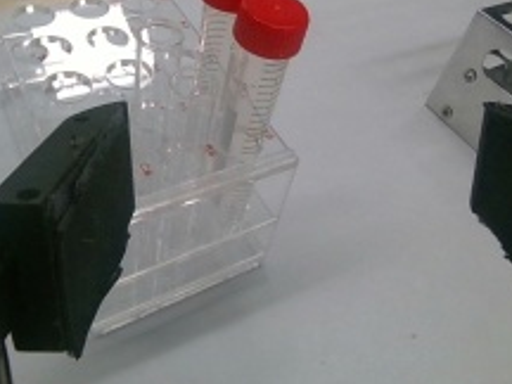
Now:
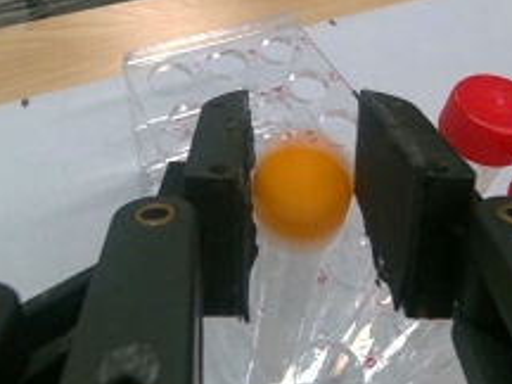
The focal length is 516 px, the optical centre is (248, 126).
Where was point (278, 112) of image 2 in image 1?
[111, 17]
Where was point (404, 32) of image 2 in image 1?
out of view
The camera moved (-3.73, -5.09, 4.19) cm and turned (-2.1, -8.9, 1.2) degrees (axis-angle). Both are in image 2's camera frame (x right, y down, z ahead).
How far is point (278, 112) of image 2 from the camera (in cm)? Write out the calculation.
Match in image 1: (111, 17)
Lens distortion: small
With the camera's turn undone = (111, 17) rotated by (2.1, 8.9, -1.2) degrees = (191, 3)
Disparity in y = 3 - 112 = -109 px
Pixels from centre = 3 - 126 = -123 px
Depth = (focal length * move down - pixels from centre * move ahead) / disparity = (516 * (-5.09) - (-123) * 4.19) / (-109) = (-2626.44 - (-515.37)) / (-109) = -2111.07 / (-109) = 19.4 cm
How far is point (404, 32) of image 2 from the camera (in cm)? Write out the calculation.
Match in image 1: out of view, so can't triangulate
Depth ≈ 34.3 cm
